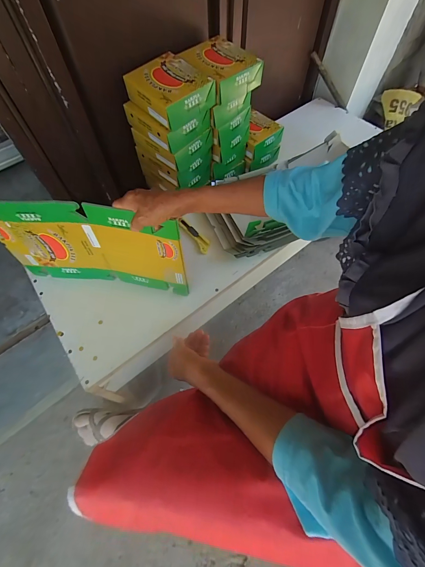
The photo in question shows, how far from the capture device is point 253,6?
2.567 feet

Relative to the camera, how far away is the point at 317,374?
1.345ft

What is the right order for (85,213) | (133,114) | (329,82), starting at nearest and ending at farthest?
(85,213) → (133,114) → (329,82)

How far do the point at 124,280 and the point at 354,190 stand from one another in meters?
0.534

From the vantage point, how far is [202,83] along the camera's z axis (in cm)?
52.7

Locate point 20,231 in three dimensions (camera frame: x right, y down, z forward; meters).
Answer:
(-0.385, -0.108, 0.545)

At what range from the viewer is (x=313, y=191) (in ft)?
1.269

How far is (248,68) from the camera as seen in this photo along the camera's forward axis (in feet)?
1.824

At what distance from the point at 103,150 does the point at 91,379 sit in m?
0.520

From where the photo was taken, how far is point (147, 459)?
0.386 meters

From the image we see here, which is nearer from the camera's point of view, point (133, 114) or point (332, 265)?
point (133, 114)

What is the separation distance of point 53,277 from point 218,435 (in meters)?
0.546

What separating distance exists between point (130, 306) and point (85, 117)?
1.405 ft

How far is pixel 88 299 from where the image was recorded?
0.673 meters

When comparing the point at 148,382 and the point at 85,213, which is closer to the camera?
the point at 85,213

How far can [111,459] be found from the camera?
0.400m

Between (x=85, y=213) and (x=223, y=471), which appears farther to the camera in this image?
(x=85, y=213)

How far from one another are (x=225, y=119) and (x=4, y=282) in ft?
3.425

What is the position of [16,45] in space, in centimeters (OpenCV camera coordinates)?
(-34.8, -42.3, 45.2)

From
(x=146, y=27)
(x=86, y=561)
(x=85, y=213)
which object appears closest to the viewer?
(x=85, y=213)

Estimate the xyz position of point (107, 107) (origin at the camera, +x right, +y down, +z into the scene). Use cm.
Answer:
(-23.3, -39.2, 58.2)

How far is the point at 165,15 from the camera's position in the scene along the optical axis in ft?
2.143

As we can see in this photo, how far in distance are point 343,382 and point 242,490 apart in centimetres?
17.6
